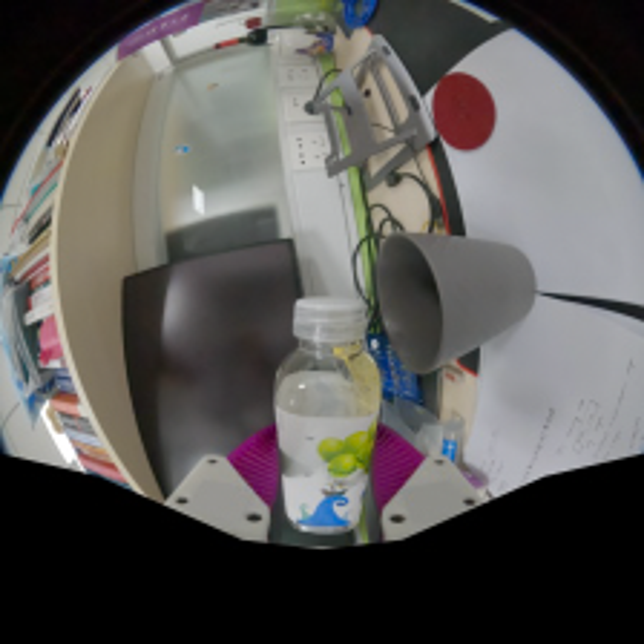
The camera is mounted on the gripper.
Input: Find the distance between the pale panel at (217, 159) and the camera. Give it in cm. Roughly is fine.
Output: 39 centimeters
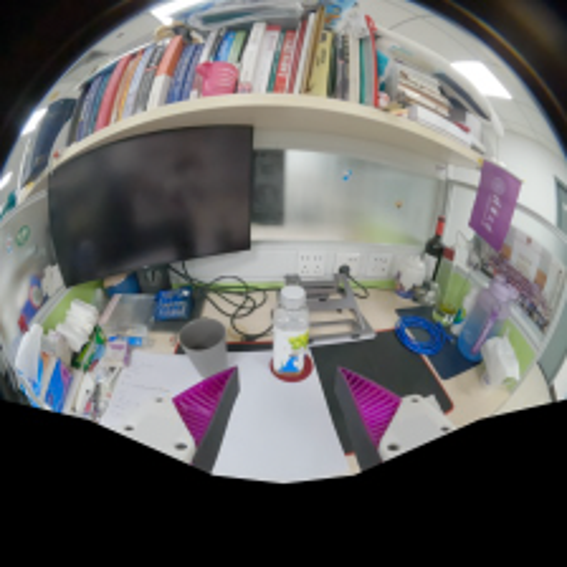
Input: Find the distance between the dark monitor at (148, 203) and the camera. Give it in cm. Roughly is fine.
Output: 40 centimeters
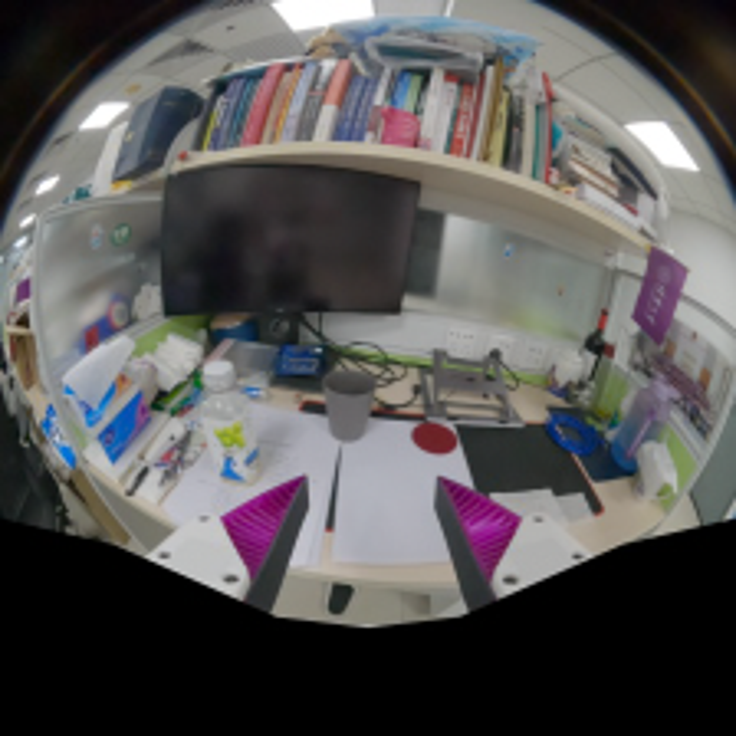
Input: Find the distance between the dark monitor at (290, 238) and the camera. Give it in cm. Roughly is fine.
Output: 53 centimeters
